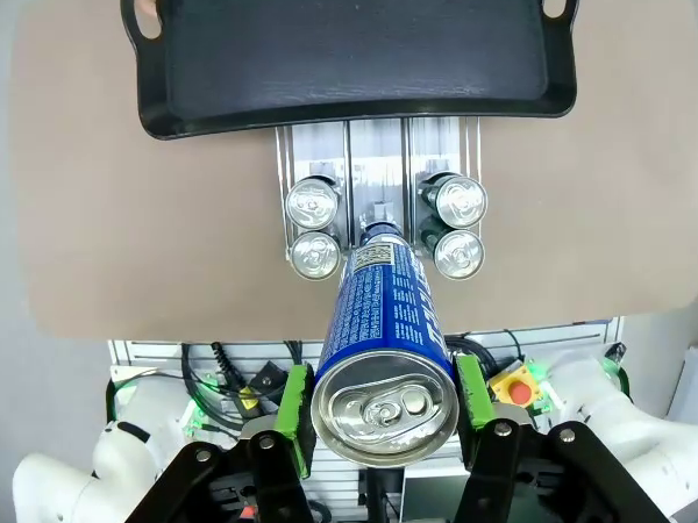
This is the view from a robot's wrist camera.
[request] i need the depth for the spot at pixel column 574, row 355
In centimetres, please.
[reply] Approx. 73.6 cm
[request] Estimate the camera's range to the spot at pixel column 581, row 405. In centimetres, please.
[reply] Approx. 61.9 cm
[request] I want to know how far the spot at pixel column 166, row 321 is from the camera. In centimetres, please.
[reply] Approx. 58.5 cm
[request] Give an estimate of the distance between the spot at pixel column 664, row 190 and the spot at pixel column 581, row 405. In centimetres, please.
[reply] Approx. 38.6 cm
